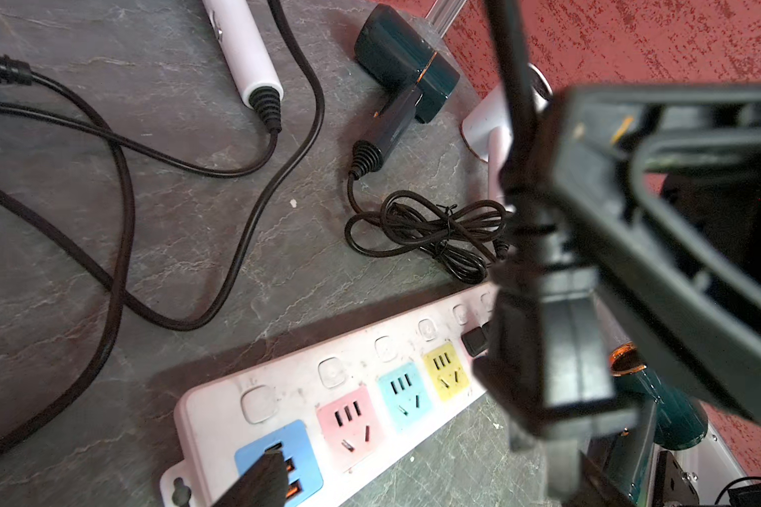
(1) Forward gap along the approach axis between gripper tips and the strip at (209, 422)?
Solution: Around 4.6 cm.
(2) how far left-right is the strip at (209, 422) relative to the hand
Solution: 9.6 cm to the left.
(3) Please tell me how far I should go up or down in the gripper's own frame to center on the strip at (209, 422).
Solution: 3.9 cm down.
